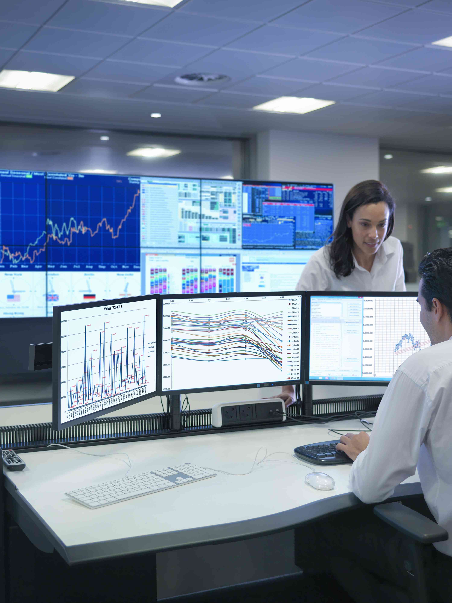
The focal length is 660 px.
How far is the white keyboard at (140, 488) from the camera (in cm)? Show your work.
Endpoints: (76, 501), (206, 469)
True size ≈ 31.0 cm
Size in the image = √((206 - 76)² + (501 - 469)²) = 134 px
Depth = focal length × true size / size in the image = 660 × 31.0 / 134 = 152.7 cm
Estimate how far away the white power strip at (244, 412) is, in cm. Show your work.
Endpoints: (211, 416), (285, 408)
True size ≈ 23.6 cm
Size in the image = √((285 - 211)² + (416 - 408)²) = 74 px
Depth = focal length × true size / size in the image = 660 × 23.6 / 74 = 210.5 cm
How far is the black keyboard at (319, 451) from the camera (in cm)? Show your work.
Endpoints: (294, 450), (352, 461)
True size ≈ 15.9 cm
Size in the image = √((352 - 294)² + (461 - 450)²) = 59 px
Depth = focal length × true size / size in the image = 660 × 15.9 / 59 = 177.9 cm
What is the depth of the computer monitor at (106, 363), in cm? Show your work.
Endpoints: (103, 300), (103, 414)
True size ≈ 30.2 cm
Size in the image = 414 - 300 = 114 px
Depth = focal length × true size / size in the image = 660 × 30.2 / 114 = 174.8 cm
